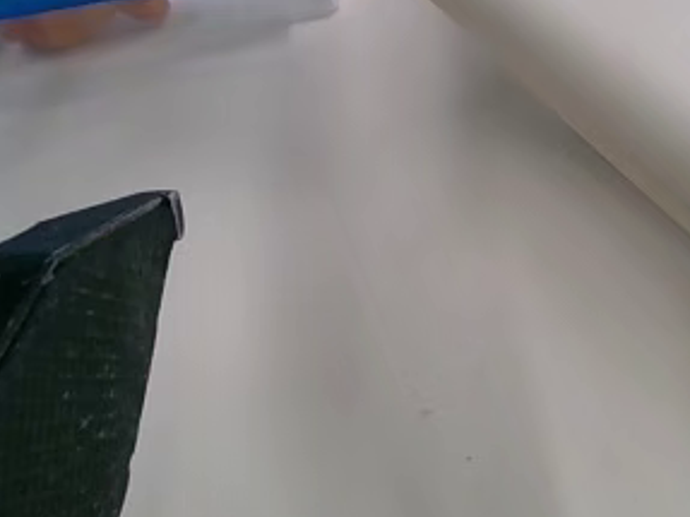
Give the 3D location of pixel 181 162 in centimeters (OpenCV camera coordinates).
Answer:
(-5.4, -3.3, 32.5)

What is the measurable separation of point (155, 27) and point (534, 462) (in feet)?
0.772

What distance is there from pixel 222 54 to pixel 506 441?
0.701 feet

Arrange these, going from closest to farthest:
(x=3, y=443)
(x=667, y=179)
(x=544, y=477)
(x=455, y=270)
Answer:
(x=3, y=443), (x=667, y=179), (x=544, y=477), (x=455, y=270)

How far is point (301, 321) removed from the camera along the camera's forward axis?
258 mm

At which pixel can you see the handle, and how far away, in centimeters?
(676, 131), 8.8 centimeters

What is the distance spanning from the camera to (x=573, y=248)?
262mm

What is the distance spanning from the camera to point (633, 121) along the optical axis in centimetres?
9.4

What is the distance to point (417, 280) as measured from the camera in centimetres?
26.3

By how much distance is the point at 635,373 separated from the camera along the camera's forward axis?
8.98 inches

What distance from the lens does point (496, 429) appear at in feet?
0.732

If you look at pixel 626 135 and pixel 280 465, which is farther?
pixel 280 465

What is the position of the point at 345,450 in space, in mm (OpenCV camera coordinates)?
(1, 43, 225)

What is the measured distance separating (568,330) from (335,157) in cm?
10.7

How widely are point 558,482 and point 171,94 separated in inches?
8.38

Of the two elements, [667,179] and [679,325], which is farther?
[679,325]

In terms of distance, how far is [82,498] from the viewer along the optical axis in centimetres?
8.1

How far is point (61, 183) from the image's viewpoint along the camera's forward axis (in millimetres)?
326
